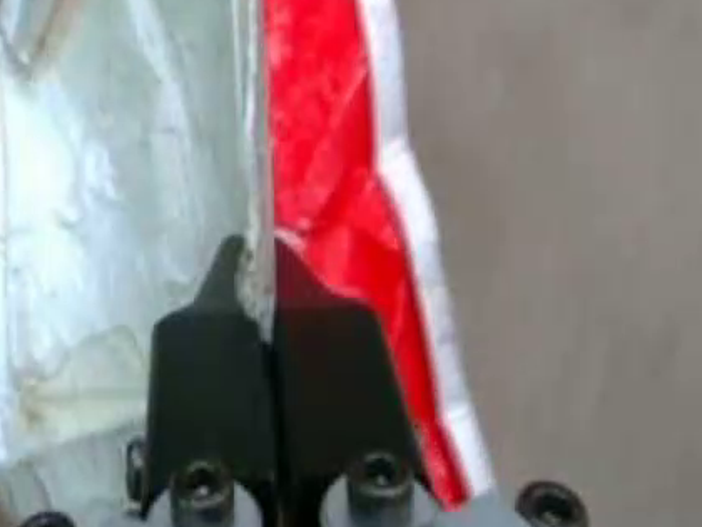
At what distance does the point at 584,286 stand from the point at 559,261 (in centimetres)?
1.1

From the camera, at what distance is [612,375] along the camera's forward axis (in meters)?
0.30

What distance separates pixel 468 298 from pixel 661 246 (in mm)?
93

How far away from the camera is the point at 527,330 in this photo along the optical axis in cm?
29.5

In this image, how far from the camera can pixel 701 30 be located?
1.384ft

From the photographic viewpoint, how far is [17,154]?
0.15m

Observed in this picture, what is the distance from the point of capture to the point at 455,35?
35.0cm

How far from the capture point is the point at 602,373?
299mm

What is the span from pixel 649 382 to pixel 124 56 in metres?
0.22

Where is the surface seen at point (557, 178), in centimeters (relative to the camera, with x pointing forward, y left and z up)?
(33.4, -7.7, 2.5)

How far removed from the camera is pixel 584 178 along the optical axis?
1.116 feet

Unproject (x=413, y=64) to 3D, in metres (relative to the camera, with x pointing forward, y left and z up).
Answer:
(0.333, -0.023, 0.059)

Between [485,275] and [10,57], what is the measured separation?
187 millimetres

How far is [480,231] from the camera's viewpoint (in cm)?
30.6

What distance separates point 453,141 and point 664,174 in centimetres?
9.5

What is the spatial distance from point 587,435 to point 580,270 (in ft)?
0.17

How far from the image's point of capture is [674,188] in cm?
36.0

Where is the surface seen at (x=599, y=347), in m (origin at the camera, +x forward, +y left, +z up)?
(0.304, -0.082, -0.021)
